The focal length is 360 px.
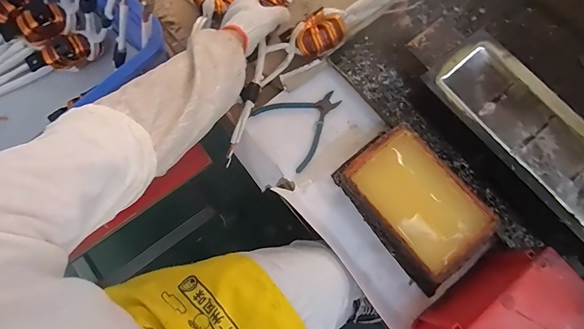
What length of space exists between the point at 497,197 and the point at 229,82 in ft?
1.476

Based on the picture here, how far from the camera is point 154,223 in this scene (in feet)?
3.690

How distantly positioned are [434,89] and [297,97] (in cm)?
21.8

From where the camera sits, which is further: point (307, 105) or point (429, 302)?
point (307, 105)

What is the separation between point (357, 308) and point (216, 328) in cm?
48.7

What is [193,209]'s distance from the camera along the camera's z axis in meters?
1.179

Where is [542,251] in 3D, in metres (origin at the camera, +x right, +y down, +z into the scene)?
(0.314, 0.109, 0.457)

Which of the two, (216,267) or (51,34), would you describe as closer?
(216,267)

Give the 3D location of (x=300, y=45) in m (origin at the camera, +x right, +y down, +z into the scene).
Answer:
(0.015, -0.205, 0.626)

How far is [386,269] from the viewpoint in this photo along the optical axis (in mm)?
556

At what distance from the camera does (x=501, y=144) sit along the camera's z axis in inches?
20.61

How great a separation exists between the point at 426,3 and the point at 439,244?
45.1cm

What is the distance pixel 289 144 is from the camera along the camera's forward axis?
597 millimetres

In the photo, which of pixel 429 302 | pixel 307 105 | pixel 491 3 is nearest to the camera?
pixel 429 302

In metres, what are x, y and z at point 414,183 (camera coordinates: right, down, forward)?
(0.180, 0.027, 0.534)

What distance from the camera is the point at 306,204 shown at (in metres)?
0.578

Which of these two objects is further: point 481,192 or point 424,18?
point 424,18

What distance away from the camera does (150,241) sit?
112.9 centimetres

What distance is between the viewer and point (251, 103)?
0.594 m

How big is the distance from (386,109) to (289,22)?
270 millimetres

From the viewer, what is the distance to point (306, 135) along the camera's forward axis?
60.0 centimetres

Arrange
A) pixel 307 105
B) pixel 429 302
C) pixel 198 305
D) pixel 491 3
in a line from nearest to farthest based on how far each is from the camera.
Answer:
pixel 198 305 < pixel 429 302 < pixel 307 105 < pixel 491 3

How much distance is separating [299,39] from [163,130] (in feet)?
1.081
